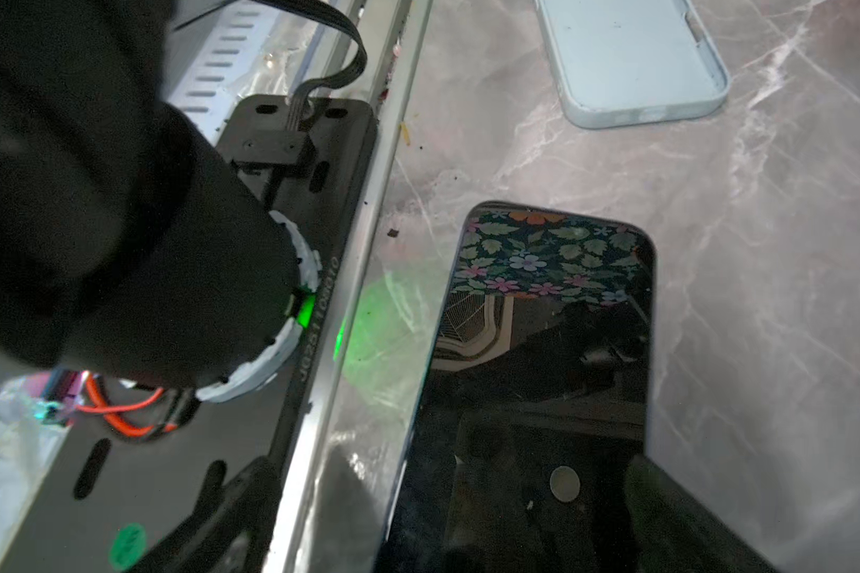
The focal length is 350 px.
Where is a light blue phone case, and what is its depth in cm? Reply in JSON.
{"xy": [629, 48], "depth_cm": 18.4}
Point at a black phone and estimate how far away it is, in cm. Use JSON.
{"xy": [536, 376], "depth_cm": 12.3}
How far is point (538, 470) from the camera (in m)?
0.111
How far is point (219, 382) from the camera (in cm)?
10.6
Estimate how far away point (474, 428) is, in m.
0.117
